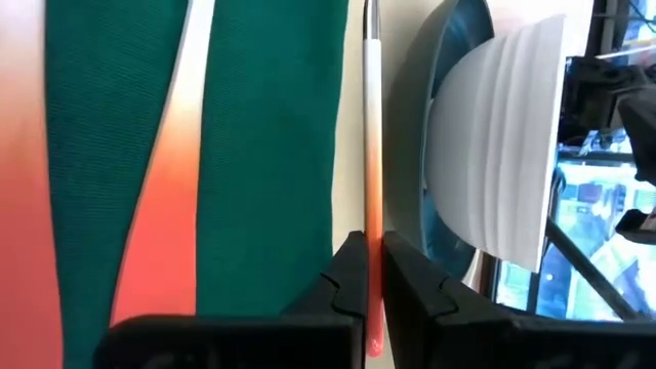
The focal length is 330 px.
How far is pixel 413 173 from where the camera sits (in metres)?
0.16

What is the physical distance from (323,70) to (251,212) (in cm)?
6.5

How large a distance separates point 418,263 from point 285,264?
6.8 cm

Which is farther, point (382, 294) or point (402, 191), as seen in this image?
point (402, 191)

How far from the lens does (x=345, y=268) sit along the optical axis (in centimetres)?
7.6

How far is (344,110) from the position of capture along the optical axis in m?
0.15

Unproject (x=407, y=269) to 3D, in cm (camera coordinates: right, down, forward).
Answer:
(1.7, 1.8, 7.5)

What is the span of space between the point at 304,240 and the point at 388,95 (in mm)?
95

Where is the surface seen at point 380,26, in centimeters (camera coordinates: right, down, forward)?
(2.6, -8.4, 17.1)

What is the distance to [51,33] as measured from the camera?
64 millimetres

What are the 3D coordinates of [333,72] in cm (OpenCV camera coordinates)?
(0.1, -5.0, 14.2)

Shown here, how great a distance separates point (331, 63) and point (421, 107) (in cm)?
4.8

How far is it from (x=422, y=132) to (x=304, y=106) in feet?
0.19

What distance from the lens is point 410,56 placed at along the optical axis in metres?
0.18

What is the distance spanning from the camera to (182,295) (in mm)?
96

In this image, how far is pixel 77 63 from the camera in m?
0.07

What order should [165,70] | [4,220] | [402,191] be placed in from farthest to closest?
[402,191], [165,70], [4,220]

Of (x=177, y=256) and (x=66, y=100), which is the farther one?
(x=177, y=256)

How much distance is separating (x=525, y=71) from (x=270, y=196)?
0.12 m

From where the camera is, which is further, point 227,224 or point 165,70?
point 227,224

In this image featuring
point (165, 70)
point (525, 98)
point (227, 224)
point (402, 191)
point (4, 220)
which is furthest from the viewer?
point (402, 191)

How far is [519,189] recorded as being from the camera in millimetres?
142

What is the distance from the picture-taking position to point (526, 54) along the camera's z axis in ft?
0.46
